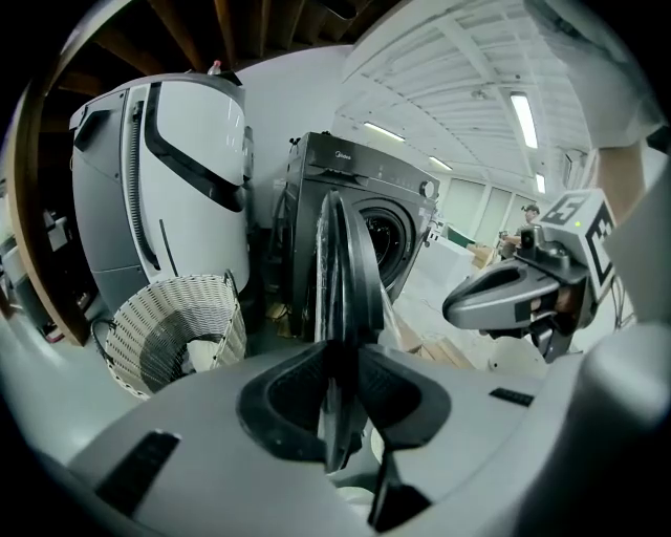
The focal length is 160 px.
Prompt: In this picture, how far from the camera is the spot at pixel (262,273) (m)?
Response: It's roughly 1.105 metres from the lens.

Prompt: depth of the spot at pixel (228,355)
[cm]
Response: Looks like 27.8 centimetres.

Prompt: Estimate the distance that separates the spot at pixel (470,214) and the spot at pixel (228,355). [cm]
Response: They're about 658.5 centimetres apart.

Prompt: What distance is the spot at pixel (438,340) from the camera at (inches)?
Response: It's about 46.2 inches away.

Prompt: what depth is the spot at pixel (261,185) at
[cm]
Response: 145.7 centimetres, roughly.

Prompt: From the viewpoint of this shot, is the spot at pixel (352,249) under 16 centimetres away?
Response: Yes

